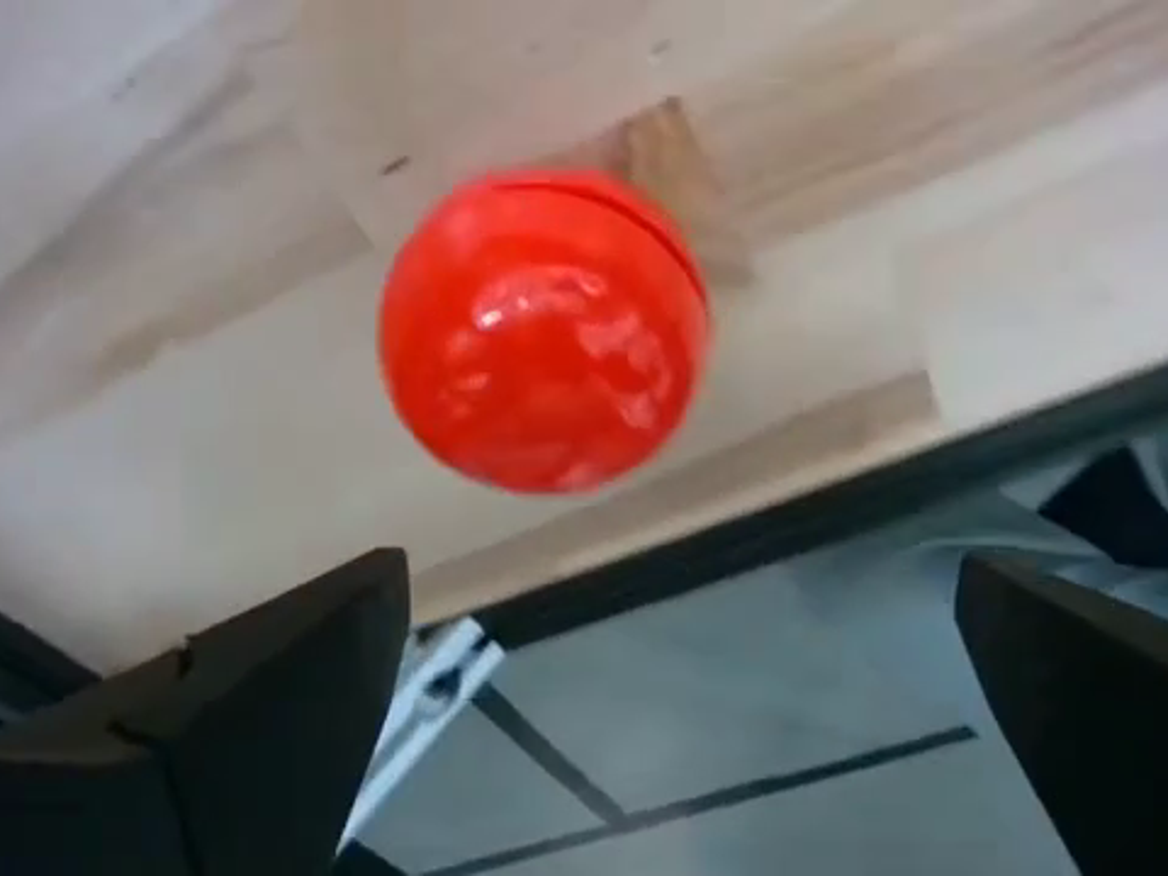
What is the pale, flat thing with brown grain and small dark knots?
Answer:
A wooden tabletop
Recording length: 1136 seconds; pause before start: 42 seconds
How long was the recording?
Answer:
The recording was 1136 seconds long.
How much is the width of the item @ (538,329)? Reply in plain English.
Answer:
To fit around the item @ (538,329), the fingers should spread 5.6 centimeters.
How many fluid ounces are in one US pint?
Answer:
16 US fluid ounces
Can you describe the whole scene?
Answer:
A shiny, round red object sits on a light wooden surface with a dark edge, seen at a tilt. Two dark gripper fingers reach in from the lower corners. Below the edge there is a grey tiled floor with dark lines, along with some blurry items.
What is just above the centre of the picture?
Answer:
It is a shiny, round red object.
